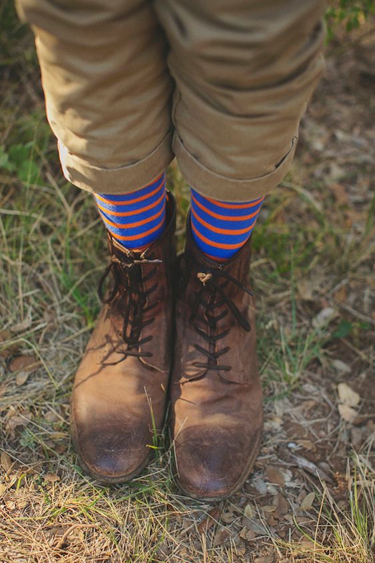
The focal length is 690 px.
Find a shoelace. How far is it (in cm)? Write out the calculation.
Location: (132, 299)
Opposite edges: (129, 252), (135, 355)
Span in pixels = sqrt((135 - 129)^2 + (355 - 252)^2) = 103 px
True span ≈ 12.1 cm
Distance from the camera = focal length * true span / span in pixels = 690 * 12.1 / 103 = 81.1 cm
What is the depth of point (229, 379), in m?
0.823
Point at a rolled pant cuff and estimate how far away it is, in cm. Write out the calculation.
Location: (229, 184)
Opposite edges: (181, 172), (281, 180)
Span in pixels = sqrt((281 - 181)^2 + (180 - 172)^2) = 100 px
True span ≈ 9.7 cm
Distance from the camera = focal length * true span / span in pixels = 690 * 9.7 / 100 = 66.9 cm
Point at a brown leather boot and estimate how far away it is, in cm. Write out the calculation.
Location: (127, 361)
Opposite edges: (103, 479), (169, 193)
Span in pixels = sqrt((169 - 103)^2 + (479 - 193)^2) = 294 px
True span ≈ 34.8 cm
Distance from the camera = focal length * true span / span in pixels = 690 * 34.8 / 294 = 81.7 cm
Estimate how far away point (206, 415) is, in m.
0.805
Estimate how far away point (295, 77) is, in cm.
58.1
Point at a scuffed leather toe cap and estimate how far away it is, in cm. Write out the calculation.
Location: (213, 462)
Opposite edges: (175, 472), (257, 450)
Span in pixels = sqrt((257 - 175)^2 + (472 - 450)^2) = 85 px
True span ≈ 9.7 cm
Distance from the camera = focal length * true span / span in pixels = 690 * 9.7 / 85 = 78.7 cm
